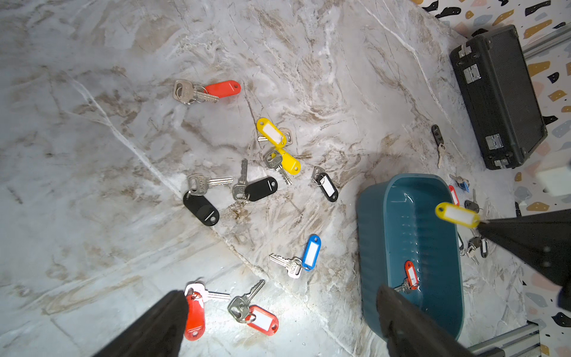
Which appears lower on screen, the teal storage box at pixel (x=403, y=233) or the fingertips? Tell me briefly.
In the shot, the fingertips appear lower than the teal storage box at pixel (x=403, y=233).
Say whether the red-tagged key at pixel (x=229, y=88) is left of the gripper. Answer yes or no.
Yes
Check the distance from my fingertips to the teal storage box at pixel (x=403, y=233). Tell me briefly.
approx 35.2 cm
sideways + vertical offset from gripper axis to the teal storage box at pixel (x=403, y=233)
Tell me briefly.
Go 22.1 cm right and 15.1 cm down.
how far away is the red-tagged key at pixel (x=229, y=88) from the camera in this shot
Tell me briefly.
Roughly 26.1 cm from the viewpoint.
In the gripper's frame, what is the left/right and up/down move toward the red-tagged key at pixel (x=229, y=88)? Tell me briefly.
Move the gripper 7.0 cm left and 7.6 cm up.
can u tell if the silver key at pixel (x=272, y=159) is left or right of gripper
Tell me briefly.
My answer: left.
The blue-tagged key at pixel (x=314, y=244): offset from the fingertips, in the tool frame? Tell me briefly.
You'd move 4.6 cm right, 11.6 cm down and 16.2 cm forward.
